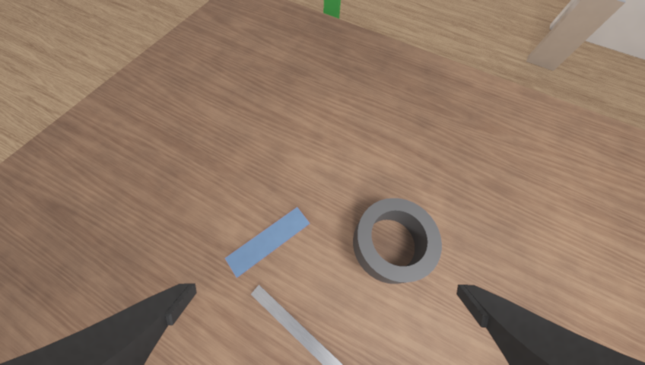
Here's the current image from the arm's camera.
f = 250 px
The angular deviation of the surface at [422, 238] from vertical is 0°.
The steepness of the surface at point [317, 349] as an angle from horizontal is 0°.
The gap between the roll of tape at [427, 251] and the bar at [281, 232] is 7.0 cm.
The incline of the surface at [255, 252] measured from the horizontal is 0°.
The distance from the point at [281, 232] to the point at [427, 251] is 20.9 cm.
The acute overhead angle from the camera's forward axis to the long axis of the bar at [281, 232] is 49°.
